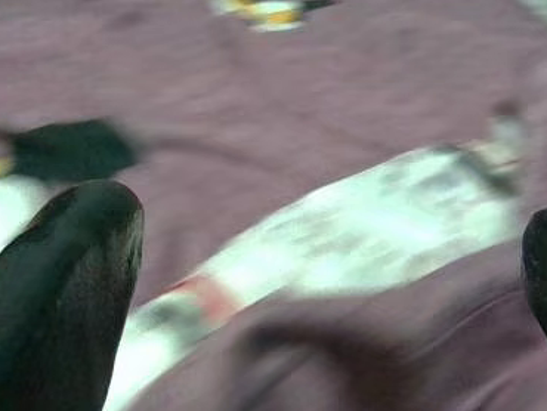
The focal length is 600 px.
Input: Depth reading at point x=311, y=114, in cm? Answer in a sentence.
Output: I'd say 41.3 cm.
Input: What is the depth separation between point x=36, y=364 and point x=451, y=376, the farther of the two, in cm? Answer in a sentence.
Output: Point x=451, y=376 is farther by 11.6 cm.
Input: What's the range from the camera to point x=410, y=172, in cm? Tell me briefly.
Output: Maybe 30.8 cm.
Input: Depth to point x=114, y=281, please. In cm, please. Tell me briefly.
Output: 9.0 cm.
